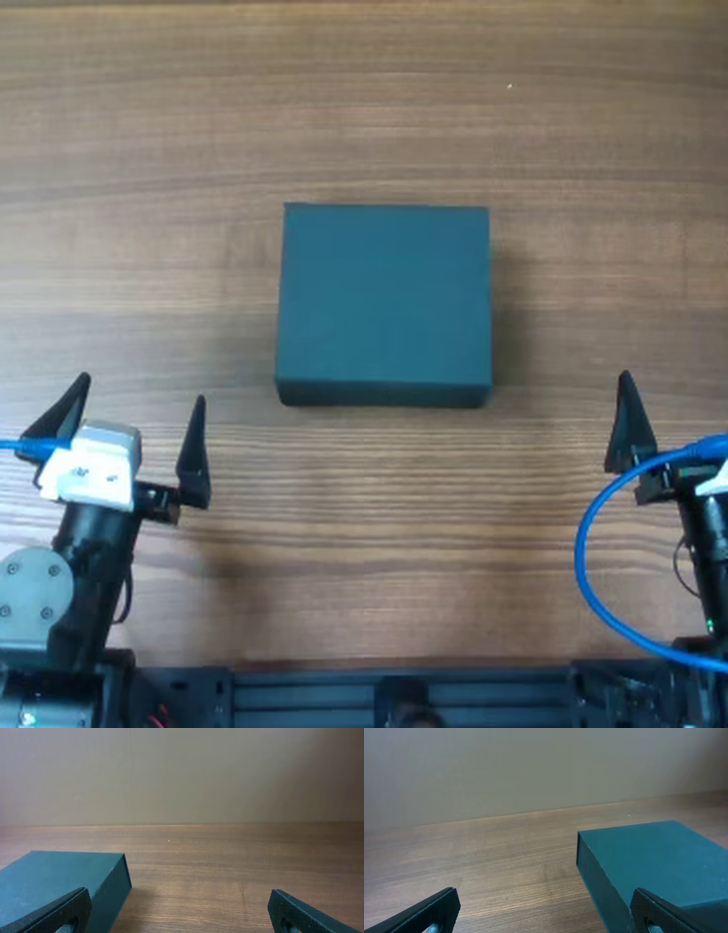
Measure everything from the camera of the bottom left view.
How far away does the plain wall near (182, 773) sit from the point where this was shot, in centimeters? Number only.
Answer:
57.3
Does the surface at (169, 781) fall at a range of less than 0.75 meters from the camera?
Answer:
Yes
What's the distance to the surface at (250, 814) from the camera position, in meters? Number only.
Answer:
0.608
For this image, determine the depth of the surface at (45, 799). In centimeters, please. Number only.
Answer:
66.0
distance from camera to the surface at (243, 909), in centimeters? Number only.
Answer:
31.0
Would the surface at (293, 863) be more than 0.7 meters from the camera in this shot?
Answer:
No
